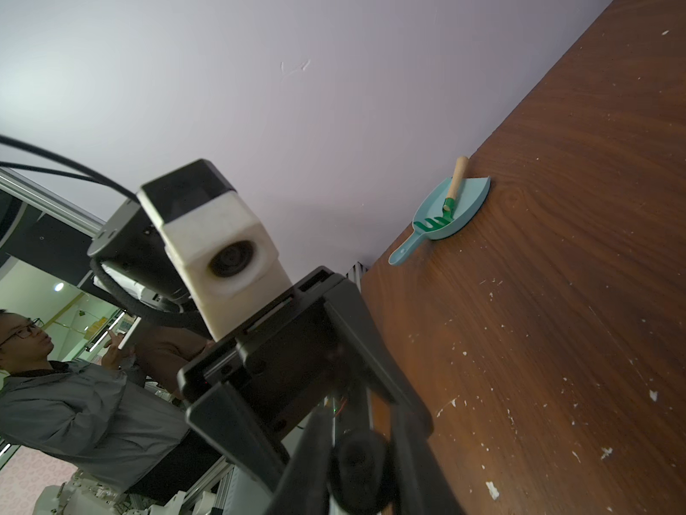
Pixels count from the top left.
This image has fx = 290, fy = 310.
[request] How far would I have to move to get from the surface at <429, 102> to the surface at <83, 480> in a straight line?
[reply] That's roughly 1352 mm.
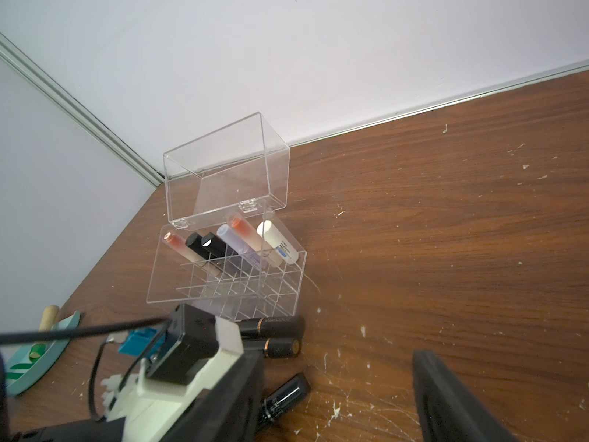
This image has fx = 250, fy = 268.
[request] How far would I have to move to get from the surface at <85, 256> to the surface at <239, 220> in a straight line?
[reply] That's roughly 624 mm.
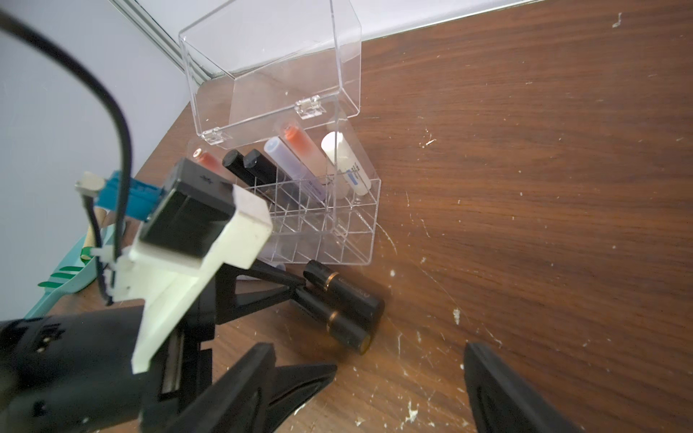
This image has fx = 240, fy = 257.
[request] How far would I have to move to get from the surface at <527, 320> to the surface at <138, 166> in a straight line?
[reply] That's roughly 792 mm.
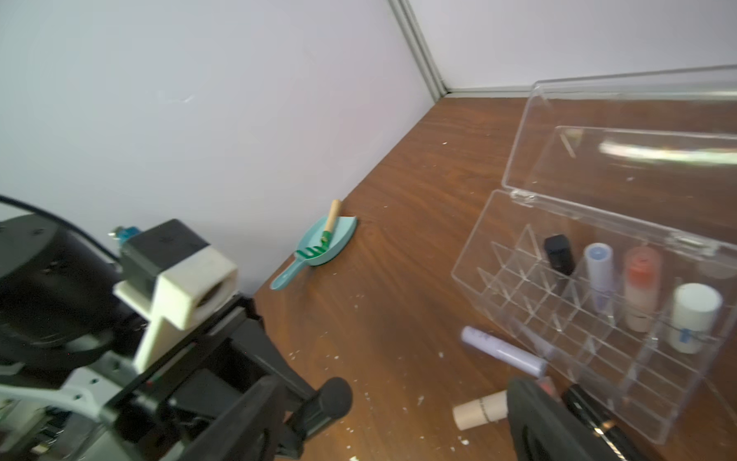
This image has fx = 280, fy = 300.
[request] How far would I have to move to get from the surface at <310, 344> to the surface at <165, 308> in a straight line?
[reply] That's roughly 339 mm.
